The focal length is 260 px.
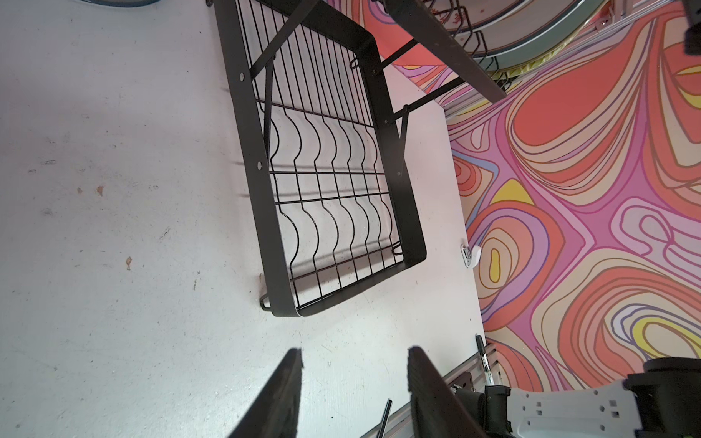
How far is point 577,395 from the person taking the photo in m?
0.330

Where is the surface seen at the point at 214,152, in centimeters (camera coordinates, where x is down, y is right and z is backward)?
(-7.2, -15.8, -30.2)

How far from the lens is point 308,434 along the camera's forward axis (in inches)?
12.36

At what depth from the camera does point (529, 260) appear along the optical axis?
71.4 centimetres

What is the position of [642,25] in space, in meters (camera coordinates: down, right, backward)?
(-0.431, 0.693, -0.591)

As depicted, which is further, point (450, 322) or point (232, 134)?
point (450, 322)

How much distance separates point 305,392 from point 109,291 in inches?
9.04

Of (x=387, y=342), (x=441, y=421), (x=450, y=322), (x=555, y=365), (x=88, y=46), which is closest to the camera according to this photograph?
(x=441, y=421)

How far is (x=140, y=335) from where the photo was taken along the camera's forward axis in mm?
228

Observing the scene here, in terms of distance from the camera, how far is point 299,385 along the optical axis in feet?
0.301

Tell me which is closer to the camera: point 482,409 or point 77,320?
point 77,320

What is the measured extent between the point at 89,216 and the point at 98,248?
0.027m

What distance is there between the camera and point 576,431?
0.314 metres

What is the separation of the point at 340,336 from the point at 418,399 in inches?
12.48

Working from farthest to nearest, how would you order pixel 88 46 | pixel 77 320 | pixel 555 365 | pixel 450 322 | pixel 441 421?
pixel 555 365, pixel 450 322, pixel 88 46, pixel 77 320, pixel 441 421

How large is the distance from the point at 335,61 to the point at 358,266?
0.340 m

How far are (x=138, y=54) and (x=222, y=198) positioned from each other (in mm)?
158

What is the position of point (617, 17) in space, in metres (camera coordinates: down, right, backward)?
(-0.449, 0.635, -0.595)

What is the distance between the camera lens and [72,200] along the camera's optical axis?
215 millimetres

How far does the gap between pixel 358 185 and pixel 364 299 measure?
0.178m

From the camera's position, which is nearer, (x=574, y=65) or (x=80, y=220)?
(x=80, y=220)

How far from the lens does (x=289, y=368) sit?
0.266 feet

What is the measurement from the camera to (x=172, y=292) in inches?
9.83
